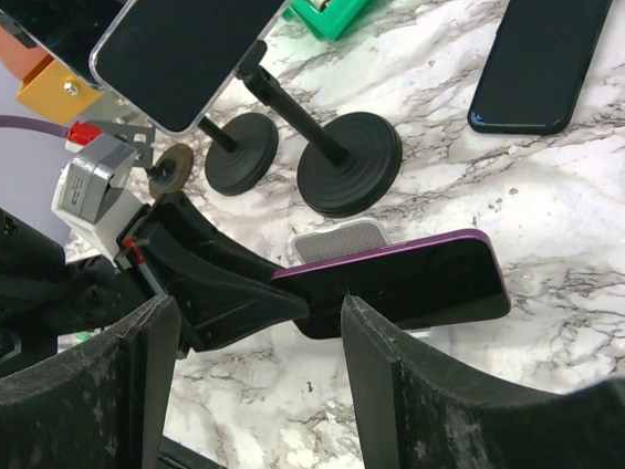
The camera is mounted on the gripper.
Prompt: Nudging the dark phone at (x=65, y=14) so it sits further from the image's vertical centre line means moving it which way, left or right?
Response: Left.

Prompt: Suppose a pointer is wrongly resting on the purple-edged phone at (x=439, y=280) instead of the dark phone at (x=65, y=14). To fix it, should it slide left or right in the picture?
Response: Left.

